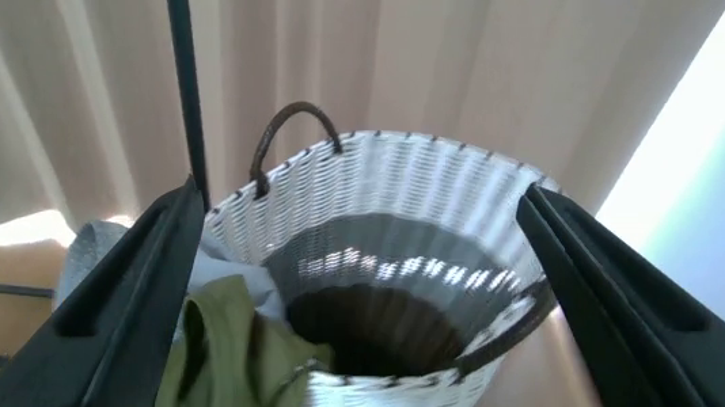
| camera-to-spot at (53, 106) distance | 0.82 metres |
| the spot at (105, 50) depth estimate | 0.73 metres |
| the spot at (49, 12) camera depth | 0.69 metres |
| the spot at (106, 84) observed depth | 0.78 metres |
